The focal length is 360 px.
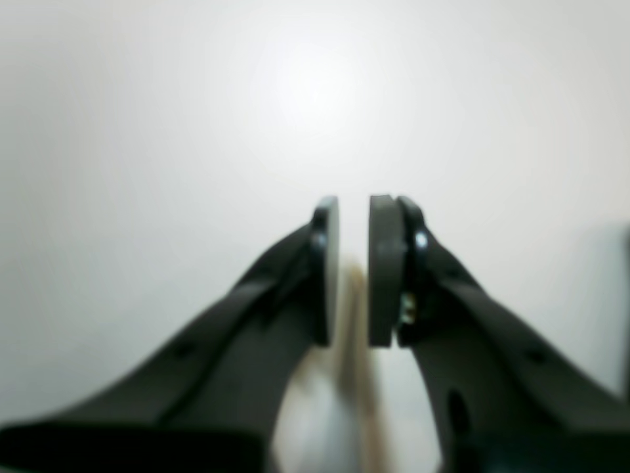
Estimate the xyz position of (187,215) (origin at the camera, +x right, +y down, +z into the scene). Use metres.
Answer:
(-0.051, -0.008, 0.151)

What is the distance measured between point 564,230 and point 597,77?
7.9 cm

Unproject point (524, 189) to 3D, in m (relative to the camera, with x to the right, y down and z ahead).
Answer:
(0.098, -0.022, 0.156)

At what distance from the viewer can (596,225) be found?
0.512 feet

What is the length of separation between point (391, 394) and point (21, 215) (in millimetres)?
163

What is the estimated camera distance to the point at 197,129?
153mm

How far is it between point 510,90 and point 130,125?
6.56 inches

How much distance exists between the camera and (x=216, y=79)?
6.07 inches

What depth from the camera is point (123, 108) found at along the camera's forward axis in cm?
15.2

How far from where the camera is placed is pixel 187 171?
0.15 m

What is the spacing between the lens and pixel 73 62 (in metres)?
0.15

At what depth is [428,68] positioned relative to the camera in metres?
0.16

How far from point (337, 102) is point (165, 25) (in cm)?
7.6

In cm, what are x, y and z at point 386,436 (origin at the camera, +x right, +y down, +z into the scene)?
(3.1, 8.5, 14.8)

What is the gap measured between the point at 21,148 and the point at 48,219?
0.096ft

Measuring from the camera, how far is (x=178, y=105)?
0.15 meters

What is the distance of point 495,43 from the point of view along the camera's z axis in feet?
0.52
